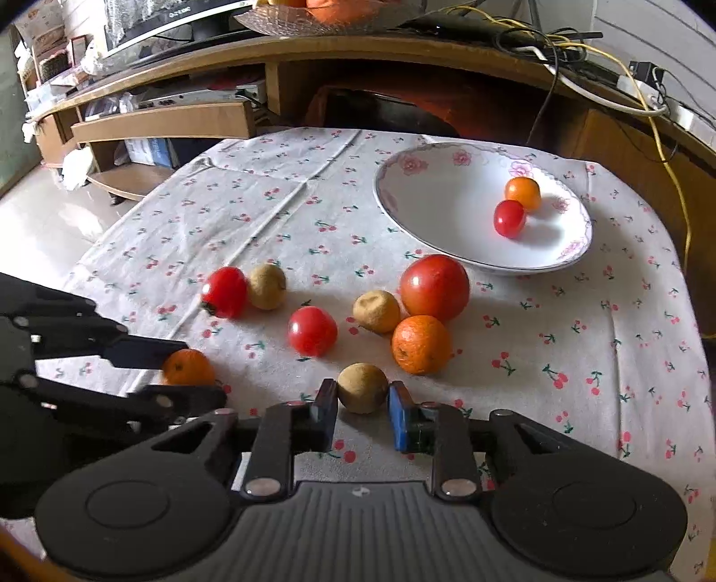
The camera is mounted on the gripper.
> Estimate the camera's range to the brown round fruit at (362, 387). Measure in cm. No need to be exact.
14
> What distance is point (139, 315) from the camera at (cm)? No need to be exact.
21
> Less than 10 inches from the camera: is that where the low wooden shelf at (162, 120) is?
no
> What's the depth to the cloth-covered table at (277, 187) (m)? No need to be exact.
0.31
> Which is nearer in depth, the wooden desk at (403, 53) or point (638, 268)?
point (638, 268)
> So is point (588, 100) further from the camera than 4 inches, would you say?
yes
